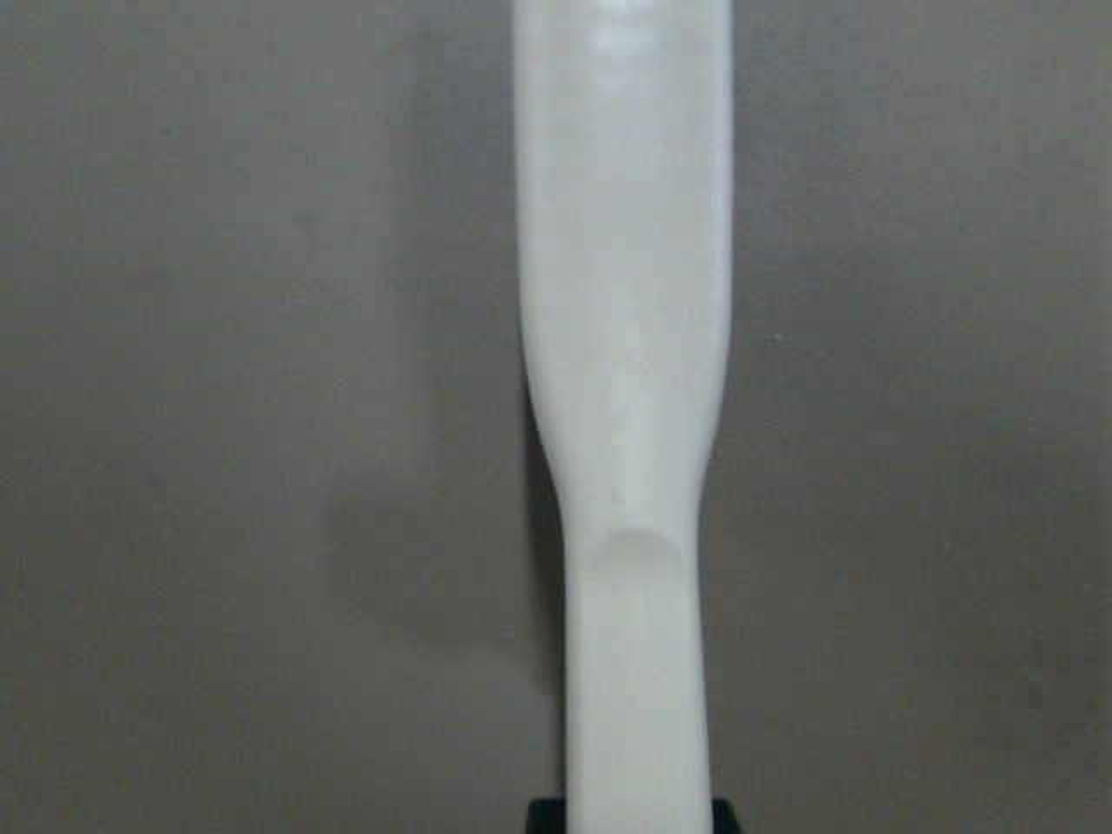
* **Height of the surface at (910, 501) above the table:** 0.0 inches
